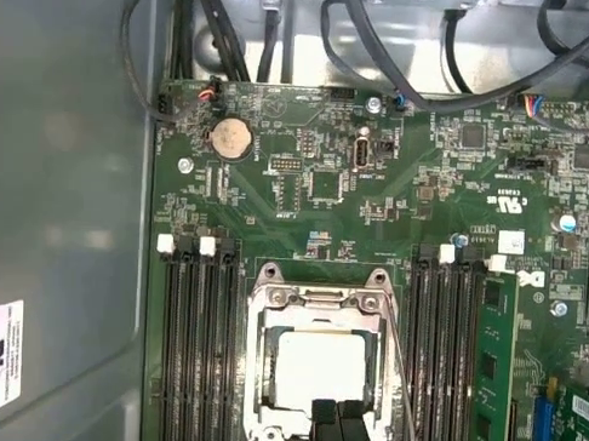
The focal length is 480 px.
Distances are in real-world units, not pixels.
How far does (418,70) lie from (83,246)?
0.188 m

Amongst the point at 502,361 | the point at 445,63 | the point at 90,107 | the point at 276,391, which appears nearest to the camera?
the point at 90,107

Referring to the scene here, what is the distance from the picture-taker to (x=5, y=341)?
140 mm

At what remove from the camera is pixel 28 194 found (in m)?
0.148

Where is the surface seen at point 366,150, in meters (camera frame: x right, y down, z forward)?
(0.035, -0.033, 0.232)

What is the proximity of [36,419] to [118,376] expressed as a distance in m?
0.064

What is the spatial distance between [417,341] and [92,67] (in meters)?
0.190

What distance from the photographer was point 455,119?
0.244m

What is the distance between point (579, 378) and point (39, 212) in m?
0.231

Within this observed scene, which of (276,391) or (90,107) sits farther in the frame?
(276,391)

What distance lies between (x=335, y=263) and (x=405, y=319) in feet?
0.150

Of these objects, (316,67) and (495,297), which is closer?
(495,297)

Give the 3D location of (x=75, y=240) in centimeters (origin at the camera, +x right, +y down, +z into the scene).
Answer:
(-8.0, 0.7, 17.9)

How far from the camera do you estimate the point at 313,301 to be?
0.239m

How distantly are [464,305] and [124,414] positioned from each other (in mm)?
178

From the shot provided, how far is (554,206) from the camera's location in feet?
0.788

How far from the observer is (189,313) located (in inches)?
9.68

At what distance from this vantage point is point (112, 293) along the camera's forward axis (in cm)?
21.2

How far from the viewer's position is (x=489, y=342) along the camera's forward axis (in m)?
0.223

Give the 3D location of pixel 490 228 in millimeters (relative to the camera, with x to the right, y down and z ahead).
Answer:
(100, 4, 242)

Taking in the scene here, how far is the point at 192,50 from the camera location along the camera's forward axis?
267 mm

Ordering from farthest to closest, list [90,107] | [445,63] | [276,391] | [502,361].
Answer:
[445,63]
[276,391]
[502,361]
[90,107]
